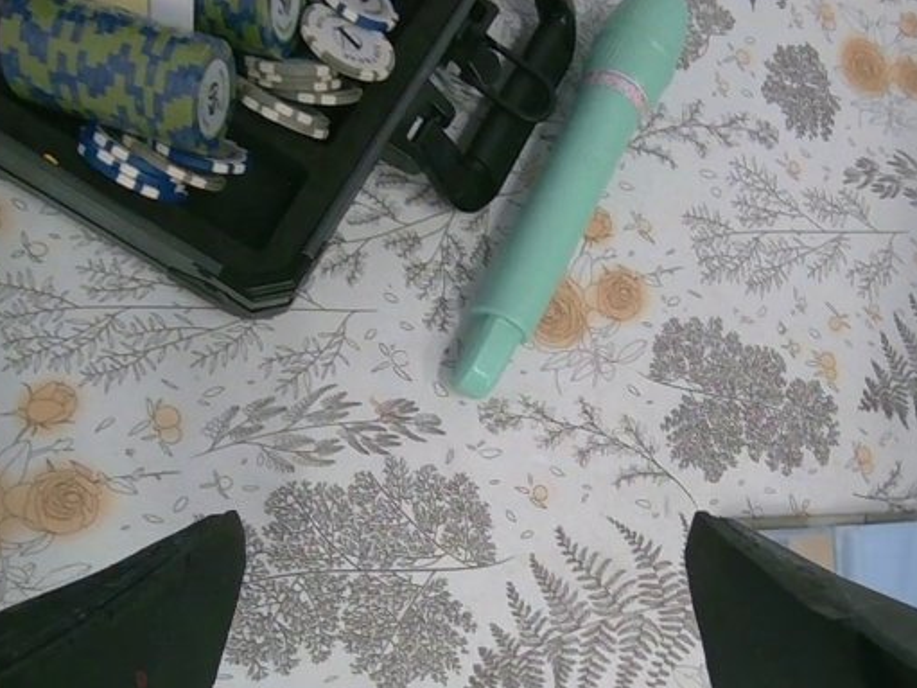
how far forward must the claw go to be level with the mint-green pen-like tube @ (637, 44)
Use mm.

317

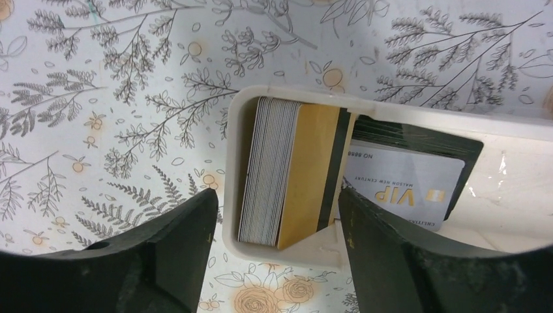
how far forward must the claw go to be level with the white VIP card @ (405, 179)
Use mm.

27

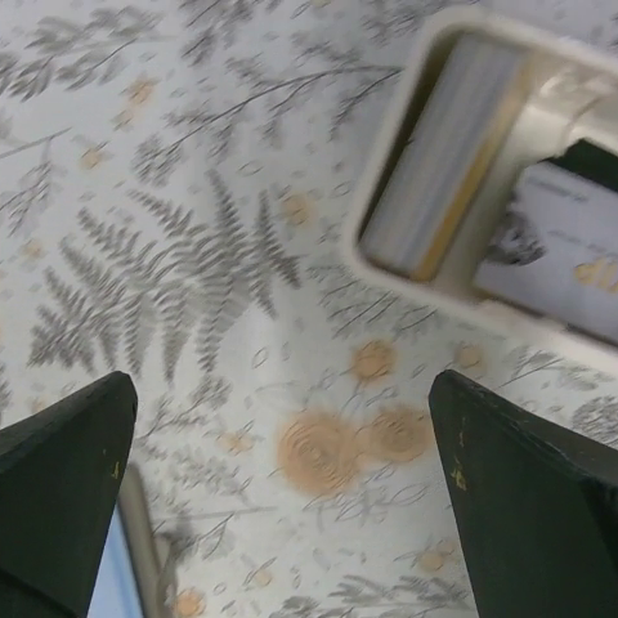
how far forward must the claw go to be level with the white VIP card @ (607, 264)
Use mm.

80

